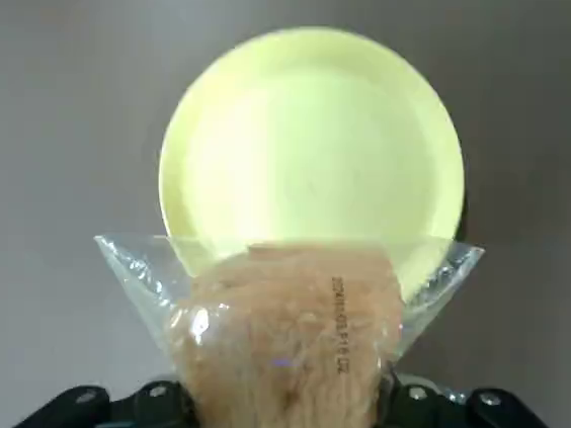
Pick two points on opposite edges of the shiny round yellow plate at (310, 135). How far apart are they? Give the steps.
Real span: about 17.7 cm
Edge pixels: (166, 135), (456, 135)
Apparent span = 456 - 166 = 290 px
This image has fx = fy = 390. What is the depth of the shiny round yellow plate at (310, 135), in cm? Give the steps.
Depth = focal length * real span / apparent span = 390 * 17.7 / 290 = 23.8 cm
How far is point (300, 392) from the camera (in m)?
0.116
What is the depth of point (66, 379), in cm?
26.8
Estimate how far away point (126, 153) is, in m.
0.262
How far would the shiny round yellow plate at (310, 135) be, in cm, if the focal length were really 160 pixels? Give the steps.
Depth = focal length * real span / apparent span = 160 * 17.7 / 290 = 9.8 cm
